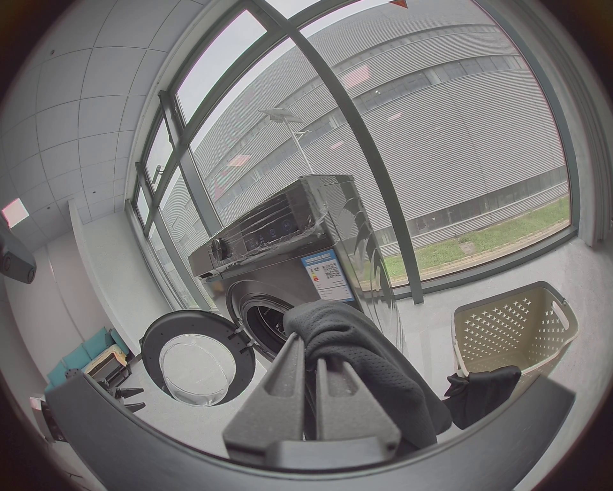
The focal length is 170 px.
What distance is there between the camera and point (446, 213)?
29.97 inches

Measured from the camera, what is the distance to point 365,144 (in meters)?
0.703

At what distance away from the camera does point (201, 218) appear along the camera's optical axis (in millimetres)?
1408

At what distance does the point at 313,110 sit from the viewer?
0.833 meters

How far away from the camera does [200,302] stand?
236.3cm

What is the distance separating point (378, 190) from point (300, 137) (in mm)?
573

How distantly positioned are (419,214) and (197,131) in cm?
202.3

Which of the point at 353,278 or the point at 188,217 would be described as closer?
the point at 353,278

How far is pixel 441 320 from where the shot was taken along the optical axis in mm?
688

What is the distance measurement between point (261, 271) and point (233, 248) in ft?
0.301

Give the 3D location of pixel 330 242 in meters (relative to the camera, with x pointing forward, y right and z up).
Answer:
(0.271, 0.038, 0.004)

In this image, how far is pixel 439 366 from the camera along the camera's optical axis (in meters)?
0.483

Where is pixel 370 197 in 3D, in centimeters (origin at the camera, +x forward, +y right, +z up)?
(87.7, 35.0, 26.8)

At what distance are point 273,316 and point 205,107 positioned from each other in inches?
70.54

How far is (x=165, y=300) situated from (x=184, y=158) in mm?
3217

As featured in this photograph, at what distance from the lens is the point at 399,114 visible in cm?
65.7

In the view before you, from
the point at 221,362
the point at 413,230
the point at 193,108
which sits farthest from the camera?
the point at 193,108

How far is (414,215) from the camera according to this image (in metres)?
0.840

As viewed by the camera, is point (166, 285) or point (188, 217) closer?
point (188, 217)

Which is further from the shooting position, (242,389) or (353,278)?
(242,389)

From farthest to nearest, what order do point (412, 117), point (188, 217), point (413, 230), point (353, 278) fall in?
point (188, 217), point (413, 230), point (412, 117), point (353, 278)

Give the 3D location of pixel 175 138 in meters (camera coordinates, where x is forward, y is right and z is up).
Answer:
(1.273, -1.407, 1.130)

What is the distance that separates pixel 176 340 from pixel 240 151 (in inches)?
50.72
